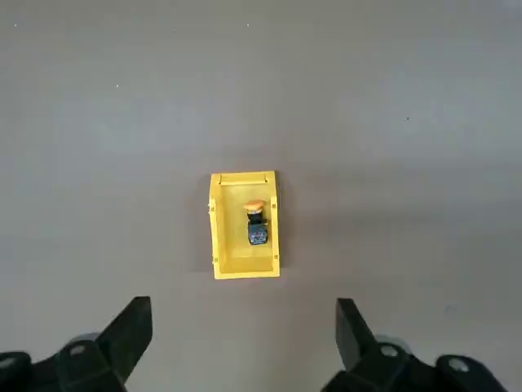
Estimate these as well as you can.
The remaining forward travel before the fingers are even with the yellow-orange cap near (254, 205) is 432 mm.
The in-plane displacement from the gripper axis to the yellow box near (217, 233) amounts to 76 mm to the left and 55 mm down.
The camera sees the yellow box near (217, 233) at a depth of 547 mm.
